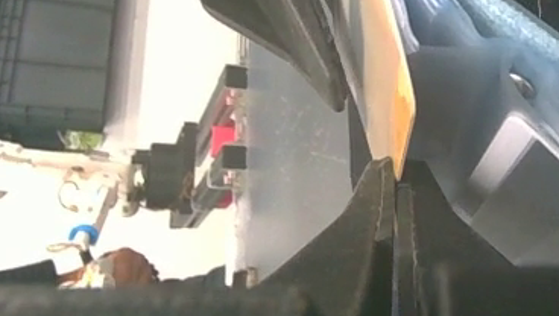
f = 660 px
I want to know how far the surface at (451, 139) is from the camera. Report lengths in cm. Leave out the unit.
13.8
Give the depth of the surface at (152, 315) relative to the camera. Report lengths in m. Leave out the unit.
0.035
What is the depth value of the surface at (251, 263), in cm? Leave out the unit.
77.6
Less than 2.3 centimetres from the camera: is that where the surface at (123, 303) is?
no
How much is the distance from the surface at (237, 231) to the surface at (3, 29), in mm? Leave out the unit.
1754
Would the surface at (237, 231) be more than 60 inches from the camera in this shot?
no
